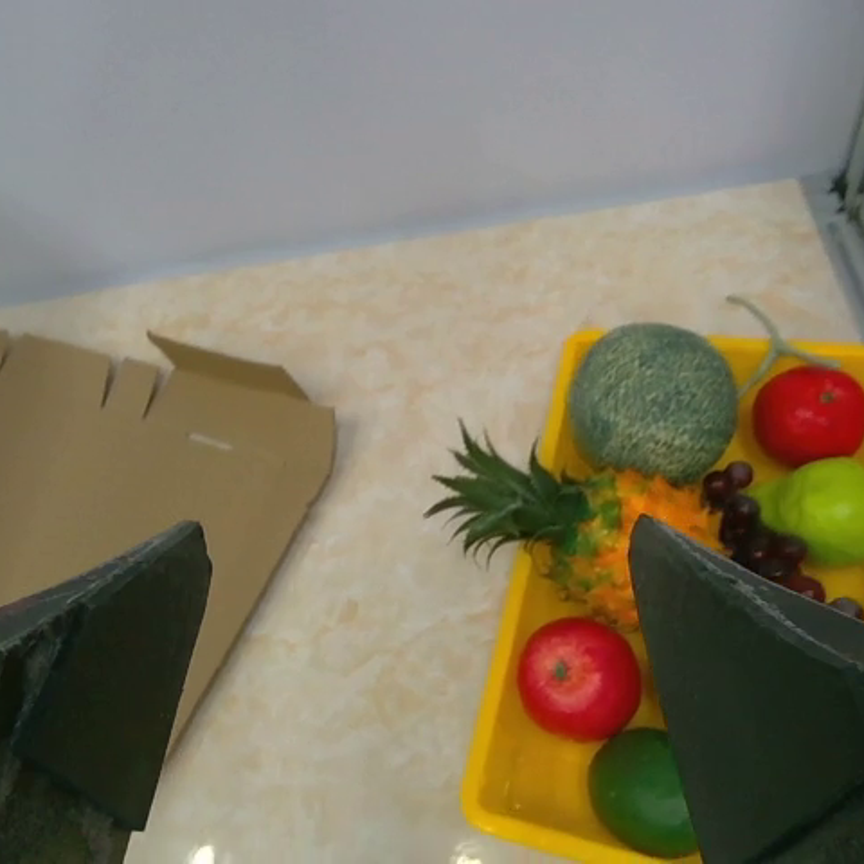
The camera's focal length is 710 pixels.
Compute the lateral displacement of the red apple at (578, 674) from the center of the fingertips. [meters] Right: 0.088 m.
Could you tell me how far to the left or right the yellow tray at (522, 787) is from the fingers in meters? Right: 0.058 m.
In gripper-forward terms, how far away is the yellow tray from the tips in meters? 0.036 m.
Distance the end effector must still advance to draw even with the red apple at (578, 674) in meters? 0.080 m.
